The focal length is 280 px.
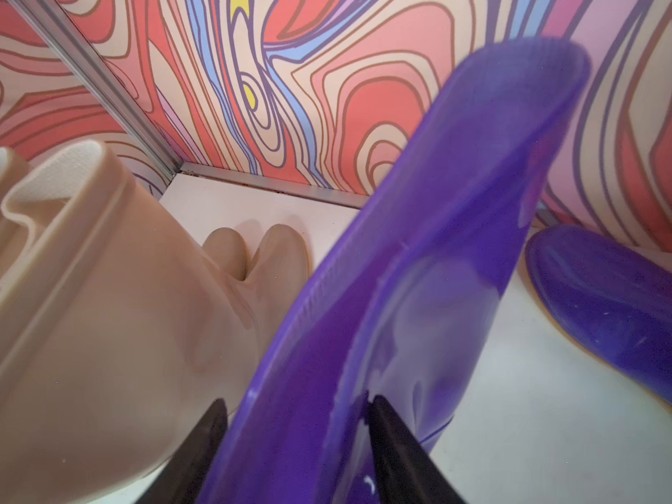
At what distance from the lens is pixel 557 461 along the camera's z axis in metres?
0.26

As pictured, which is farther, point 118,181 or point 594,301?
point 594,301

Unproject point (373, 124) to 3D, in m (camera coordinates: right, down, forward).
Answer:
(0.042, -0.141, 0.343)

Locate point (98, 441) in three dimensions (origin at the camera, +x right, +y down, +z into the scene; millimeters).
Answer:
(-118, 88, 126)

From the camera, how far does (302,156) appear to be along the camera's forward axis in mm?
427

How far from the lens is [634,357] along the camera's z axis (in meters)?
0.25

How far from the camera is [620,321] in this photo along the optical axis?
10.07 inches

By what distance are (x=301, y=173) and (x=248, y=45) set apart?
18.3cm

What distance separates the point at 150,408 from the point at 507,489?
0.941 ft

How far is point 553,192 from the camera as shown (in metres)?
0.34

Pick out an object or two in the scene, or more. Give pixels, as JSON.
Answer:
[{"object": "purple boot", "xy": [413, 283]}]

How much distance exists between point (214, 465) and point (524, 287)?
34.5 centimetres

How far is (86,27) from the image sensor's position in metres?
0.36

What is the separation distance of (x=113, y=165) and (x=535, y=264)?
1.120 feet

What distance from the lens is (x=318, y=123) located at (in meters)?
0.37

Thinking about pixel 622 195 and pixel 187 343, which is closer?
pixel 187 343

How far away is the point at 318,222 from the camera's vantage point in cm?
41.2

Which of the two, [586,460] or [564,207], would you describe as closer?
[586,460]
